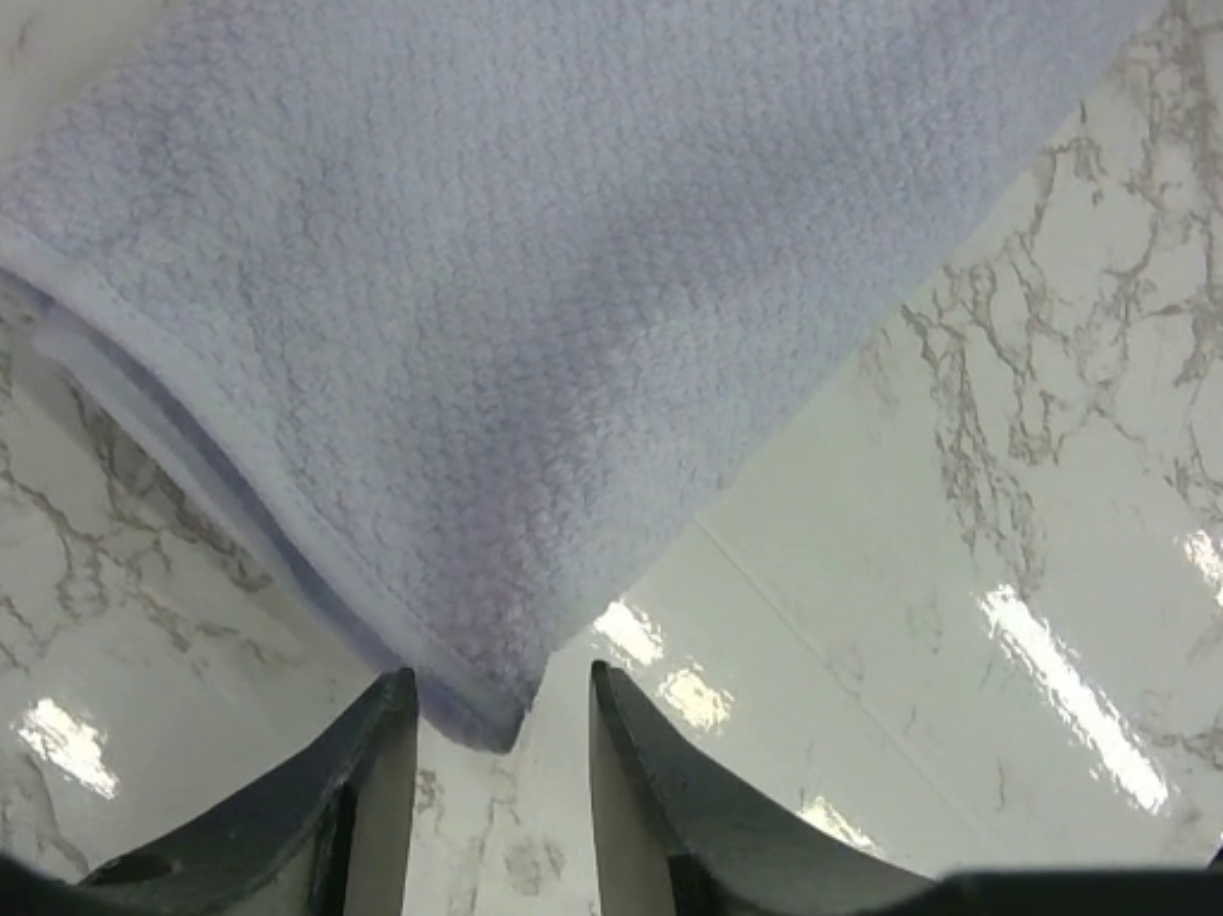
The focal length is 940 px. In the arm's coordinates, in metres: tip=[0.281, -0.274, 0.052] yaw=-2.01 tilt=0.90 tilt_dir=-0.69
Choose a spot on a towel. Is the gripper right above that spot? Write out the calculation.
Towel: pixel (451, 287)
Going straight down, the gripper lands at: (485, 686)
Gap right in the image ≈ -0.003 m
Gap up in the image ≈ 0.069 m
Image right, in the arm's axes = (cos(yaw), sin(yaw)) = (cos(-2.01), sin(-2.01)) = (-0.425, -0.905)
Image up, in the arm's axes = (-sin(yaw), cos(yaw)) = (0.905, -0.425)
Move = gap right · image right + gap up · image up = -0.003 · (-0.425, -0.905) + 0.069 · (0.905, -0.425) = (0.064, -0.027) m
New position = tip + move = (0.281, -0.274) + (0.064, -0.027) = (0.345, -0.301) m
Length of the move = √(0.064² + (-0.027)²) = 0.069 m
Lined up (within 0.02 m)? 0.069 ≥ 0.02, so no
